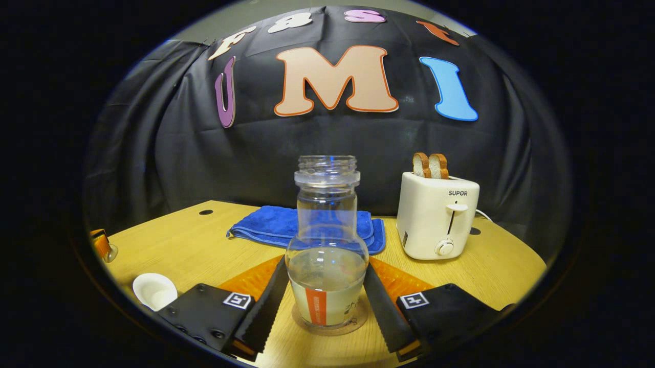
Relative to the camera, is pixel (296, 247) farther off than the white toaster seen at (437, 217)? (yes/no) No
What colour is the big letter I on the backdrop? The big letter I is light blue.
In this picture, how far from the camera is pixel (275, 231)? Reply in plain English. Close to 32.9 centimeters.
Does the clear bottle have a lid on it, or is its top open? The clear bottle has no lid on, so its top is open.
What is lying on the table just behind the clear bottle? A blue cloth is lying on the table behind the bottle.
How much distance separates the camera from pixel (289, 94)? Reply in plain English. I'd say 42.5 centimeters.
